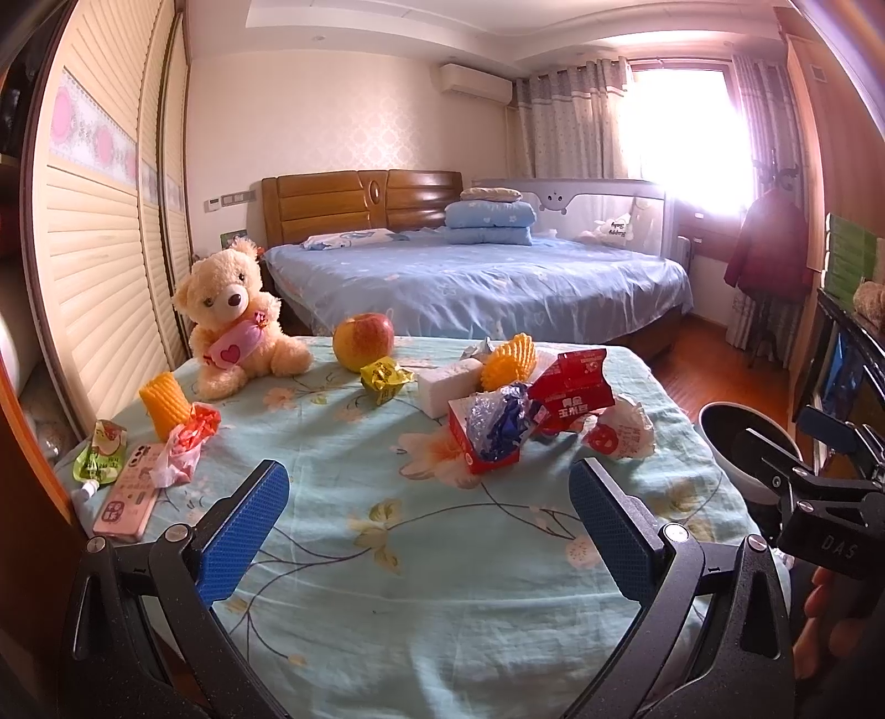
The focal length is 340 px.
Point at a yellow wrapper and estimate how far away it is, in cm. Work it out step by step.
Pixel: (382, 378)
Endpoints: (367, 390), (400, 366)
Apparent size = √((400 − 367)² + (390 − 366)²) = 41 px
Actual size ≈ 5.1 cm
Depth = focal length × actual size / apparent size = 340 × 5.1 / 41 = 42.3 cm
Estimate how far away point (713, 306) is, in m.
1.927
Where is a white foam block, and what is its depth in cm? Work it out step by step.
Pixel: (456, 380)
Endpoints: (419, 396), (479, 381)
Apparent size = √((479 − 419)² + (396 − 381)²) = 62 px
Actual size ≈ 7.2 cm
Depth = focal length × actual size / apparent size = 340 × 7.2 / 62 = 39.5 cm
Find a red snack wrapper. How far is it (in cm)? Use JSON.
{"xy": [573, 387], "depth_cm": 27.8}
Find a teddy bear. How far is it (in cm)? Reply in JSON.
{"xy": [238, 340], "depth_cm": 42.2}
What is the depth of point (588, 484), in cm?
9.3
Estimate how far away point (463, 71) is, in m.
2.309
